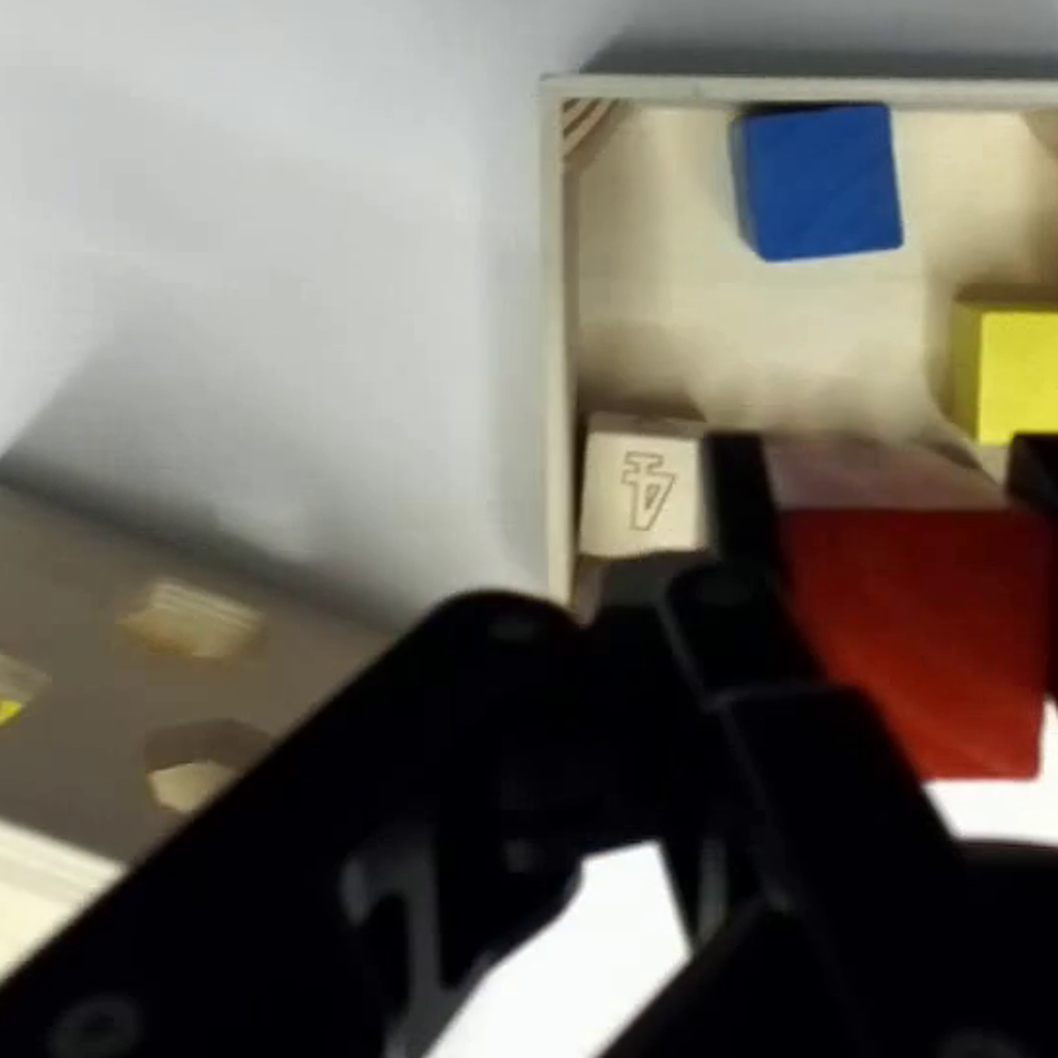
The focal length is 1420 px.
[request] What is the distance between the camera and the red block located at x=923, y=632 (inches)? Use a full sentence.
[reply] Along the camera's viewing axis, the red block located at x=923, y=632 is 5.8 in out.
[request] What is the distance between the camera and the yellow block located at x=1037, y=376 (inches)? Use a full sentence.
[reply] Along the camera's viewing axis, the yellow block located at x=1037, y=376 is 12.9 in out.
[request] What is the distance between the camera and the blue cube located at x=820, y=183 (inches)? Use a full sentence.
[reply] Along the camera's viewing axis, the blue cube located at x=820, y=183 is 11.6 in out.
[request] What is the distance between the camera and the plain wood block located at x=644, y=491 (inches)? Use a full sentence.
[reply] Along the camera's viewing axis, the plain wood block located at x=644, y=491 is 12.8 in out.
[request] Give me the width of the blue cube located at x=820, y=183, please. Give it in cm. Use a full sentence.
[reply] The width of the blue cube located at x=820, y=183 is 3.3 cm.
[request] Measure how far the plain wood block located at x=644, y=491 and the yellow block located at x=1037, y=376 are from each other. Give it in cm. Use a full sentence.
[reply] Measured point to point, the plain wood block located at x=644, y=491 and the yellow block located at x=1037, y=376 are 9.4 cm apart.
